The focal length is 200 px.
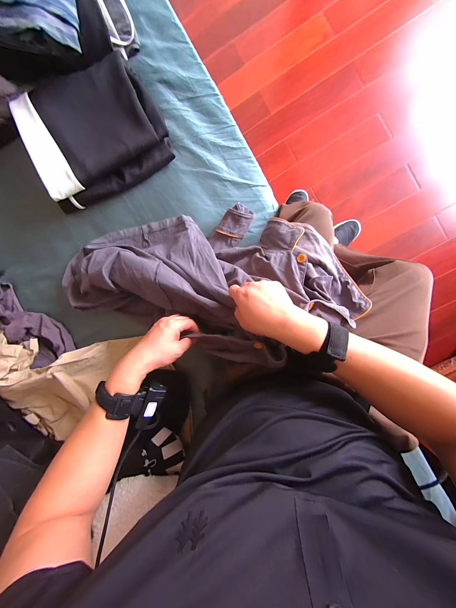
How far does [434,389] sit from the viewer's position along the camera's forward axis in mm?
212

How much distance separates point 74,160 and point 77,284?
26.1 centimetres

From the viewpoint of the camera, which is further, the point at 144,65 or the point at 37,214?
the point at 37,214

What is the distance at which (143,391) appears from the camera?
34.0 centimetres

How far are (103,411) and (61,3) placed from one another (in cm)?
67.4

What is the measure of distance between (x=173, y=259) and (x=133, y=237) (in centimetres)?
14.1

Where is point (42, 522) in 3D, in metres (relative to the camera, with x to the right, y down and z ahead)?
(-0.214, 0.252, 0.236)

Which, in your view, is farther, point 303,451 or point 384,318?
point 384,318

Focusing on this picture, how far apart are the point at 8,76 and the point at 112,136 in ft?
0.735

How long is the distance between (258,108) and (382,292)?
955 millimetres

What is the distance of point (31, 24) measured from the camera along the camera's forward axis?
0.335 meters

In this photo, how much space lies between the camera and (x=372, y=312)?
435 mm

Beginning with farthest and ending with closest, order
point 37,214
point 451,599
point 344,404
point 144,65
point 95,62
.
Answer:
point 37,214 → point 144,65 → point 95,62 → point 344,404 → point 451,599

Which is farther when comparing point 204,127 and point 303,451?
point 204,127

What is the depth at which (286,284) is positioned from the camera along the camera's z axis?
1.177 ft

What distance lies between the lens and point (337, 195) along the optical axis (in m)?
0.885

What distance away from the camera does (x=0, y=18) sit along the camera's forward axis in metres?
0.329

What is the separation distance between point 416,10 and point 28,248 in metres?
1.655

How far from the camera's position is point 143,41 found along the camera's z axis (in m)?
0.469

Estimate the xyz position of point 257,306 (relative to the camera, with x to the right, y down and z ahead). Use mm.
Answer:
(42, 4, 293)

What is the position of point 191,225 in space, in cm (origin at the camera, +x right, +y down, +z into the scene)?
(-8.3, -17.5, 45.8)

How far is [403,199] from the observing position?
84.4 cm

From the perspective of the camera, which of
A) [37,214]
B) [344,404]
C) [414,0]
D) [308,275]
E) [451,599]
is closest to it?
[451,599]
